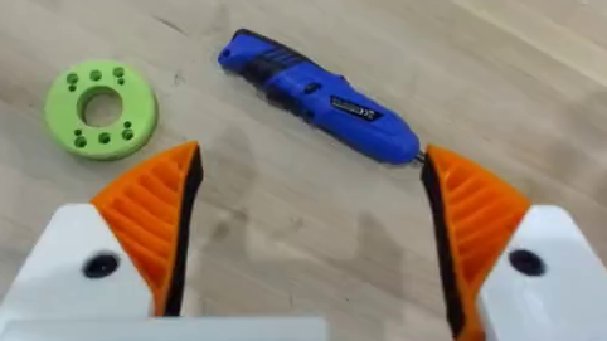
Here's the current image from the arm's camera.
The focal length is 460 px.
<question>Where along the depth axis is the spot at (190, 89), counting from the camera (cm)? A rough figure will do.</question>
<answer>30 cm</answer>
<question>Find the depth of the spot at (574, 92). In cm, please. A rough figure will do.</question>
<answer>36 cm</answer>
<question>At what distance from the camera does the spot at (184, 16) appear (cm)? A rough figure will do.</question>
<answer>31 cm</answer>
<question>Along the viewing direction, how far away is the spot at (335, 30) (cm)? A rough figure will do.</question>
<answer>33 cm</answer>
<question>What distance separates the spot at (582, 25) from the camera (cm)? A rough figure will do.</question>
<answer>37 cm</answer>
<question>How far is the spot at (581, 34) from me, looking through this camera (cm)? A rough figure will do.</question>
<answer>37 cm</answer>
<question>Compute the depth of the spot at (524, 142) in camera coordinates. In cm, please. A rough figure will do.</question>
<answer>34 cm</answer>
